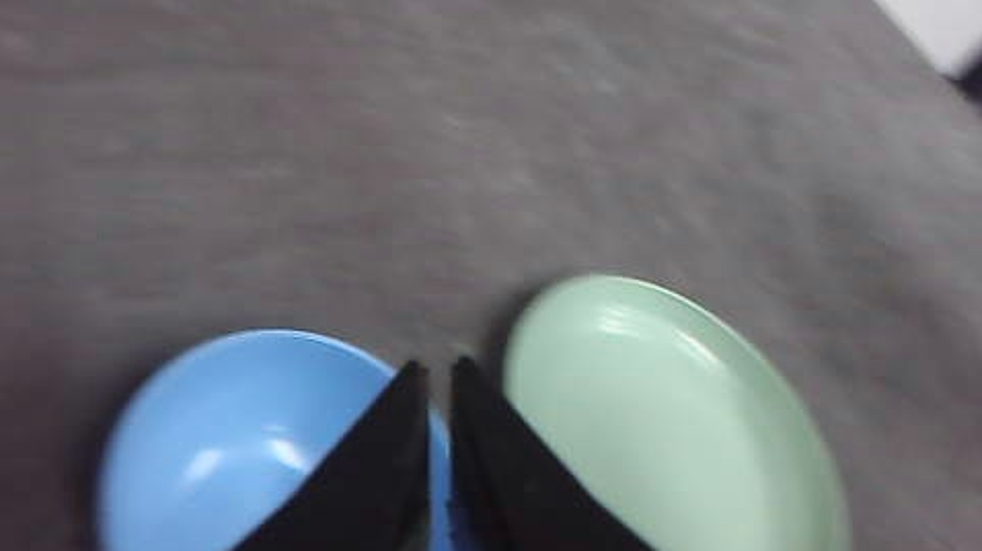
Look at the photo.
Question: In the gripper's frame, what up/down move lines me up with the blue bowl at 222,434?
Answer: 6.5 inches down.

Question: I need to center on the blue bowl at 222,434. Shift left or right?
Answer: Left.

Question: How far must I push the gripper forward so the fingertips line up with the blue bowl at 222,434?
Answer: About 8.3 inches.

